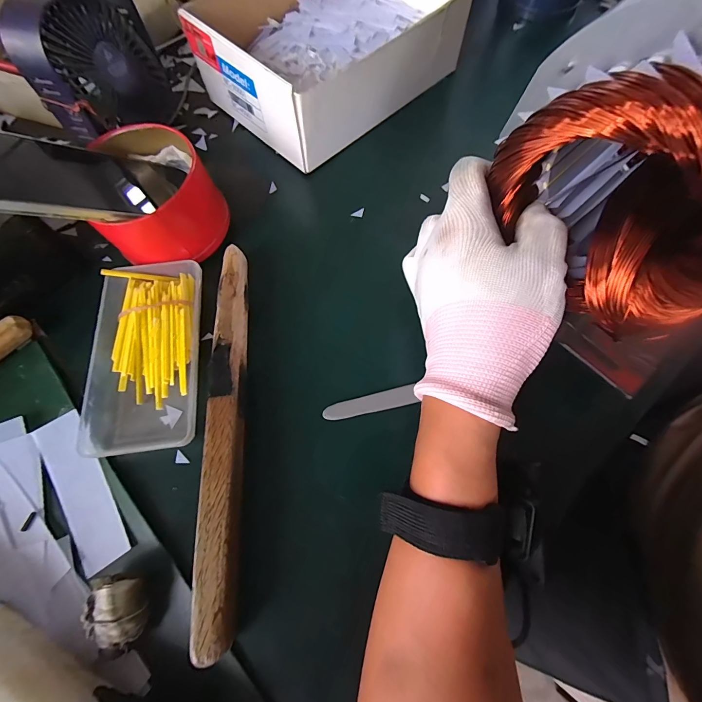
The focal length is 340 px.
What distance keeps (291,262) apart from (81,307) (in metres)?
0.198

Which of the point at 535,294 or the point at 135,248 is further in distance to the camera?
the point at 135,248

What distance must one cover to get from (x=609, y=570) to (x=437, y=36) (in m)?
0.538

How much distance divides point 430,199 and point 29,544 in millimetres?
416

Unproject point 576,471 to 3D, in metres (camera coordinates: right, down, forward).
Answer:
(0.252, 0.135, 0.384)

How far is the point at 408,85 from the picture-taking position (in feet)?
1.142

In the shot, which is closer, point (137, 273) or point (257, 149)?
point (137, 273)

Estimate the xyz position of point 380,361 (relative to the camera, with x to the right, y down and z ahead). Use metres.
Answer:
(0.028, 0.010, 0.324)

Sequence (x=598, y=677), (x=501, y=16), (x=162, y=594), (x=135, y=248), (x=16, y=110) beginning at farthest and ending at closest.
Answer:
(x=501, y=16) > (x=16, y=110) > (x=598, y=677) > (x=135, y=248) > (x=162, y=594)

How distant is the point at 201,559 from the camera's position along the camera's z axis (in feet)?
0.666

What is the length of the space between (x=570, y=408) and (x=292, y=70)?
1.603 feet

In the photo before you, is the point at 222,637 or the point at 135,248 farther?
the point at 135,248

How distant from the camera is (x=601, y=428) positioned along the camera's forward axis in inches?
15.78

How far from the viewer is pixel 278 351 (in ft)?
1.033

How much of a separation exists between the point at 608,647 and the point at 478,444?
319 millimetres

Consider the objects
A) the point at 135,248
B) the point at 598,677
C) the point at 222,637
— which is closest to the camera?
the point at 222,637

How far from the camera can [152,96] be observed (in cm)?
34.2

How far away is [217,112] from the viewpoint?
15.25 inches

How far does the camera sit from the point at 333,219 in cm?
33.4

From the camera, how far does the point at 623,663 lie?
31.1 centimetres

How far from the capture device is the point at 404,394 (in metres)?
0.265

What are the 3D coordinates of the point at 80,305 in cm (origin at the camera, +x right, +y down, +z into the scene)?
(-25.0, -4.2, 31.6)

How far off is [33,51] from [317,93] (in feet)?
0.718
